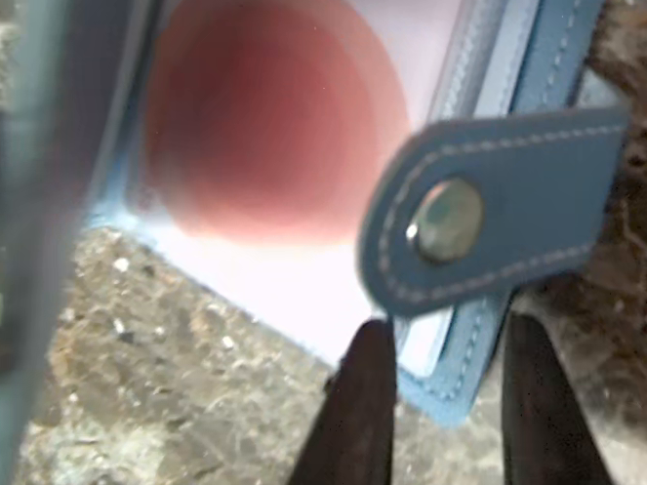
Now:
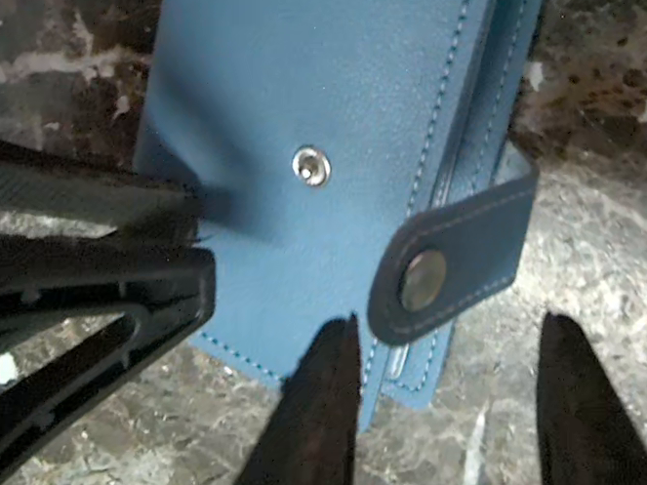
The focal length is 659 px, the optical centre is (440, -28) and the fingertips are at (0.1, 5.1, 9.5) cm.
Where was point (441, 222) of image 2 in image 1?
[474, 139]
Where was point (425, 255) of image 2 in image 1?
[449, 186]
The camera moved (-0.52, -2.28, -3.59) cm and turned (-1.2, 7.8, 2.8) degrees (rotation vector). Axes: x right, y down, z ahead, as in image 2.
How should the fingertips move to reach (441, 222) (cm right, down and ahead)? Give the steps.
In image 1: (474, 139)
Lens distortion: small, but non-square pixels can throw off triangulation
Estimated depth ≈ 11.0 cm
Right of the camera ≈ 0.0 cm
Down from the camera ≈ 3.9 cm
From the fingertips = (right, down, depth) - fingertips = (0.0, 3.9, 11.0) - (0.1, 5.1, 9.5) = (-0.1, -1.2, 1.5) cm
Between the fingers? no
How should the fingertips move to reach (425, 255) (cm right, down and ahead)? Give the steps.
In image 1: (449, 186)
Lens distortion: small, but non-square pixels can throw off triangulation
Estimated depth ≈ 10.7 cm
Right of the camera ≈ -0.2 cm
Down from the camera ≈ 4.3 cm
From the fingertips = (right, down, depth) - fingertips = (-0.2, 4.3, 10.7) - (0.1, 5.1, 9.5) = (-0.3, -0.8, 1.2) cm
Between the fingers? maybe
